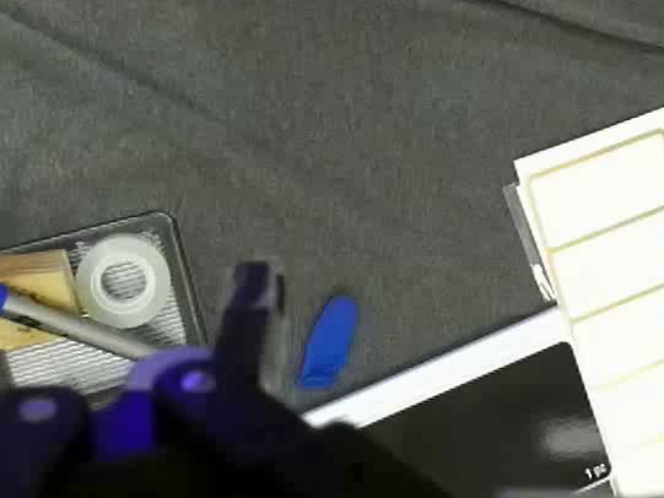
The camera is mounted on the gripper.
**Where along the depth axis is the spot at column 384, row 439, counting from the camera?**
57.2 cm

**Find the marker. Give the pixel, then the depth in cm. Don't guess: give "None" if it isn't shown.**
column 33, row 313, 48.3 cm

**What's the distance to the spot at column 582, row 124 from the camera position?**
57.7 cm

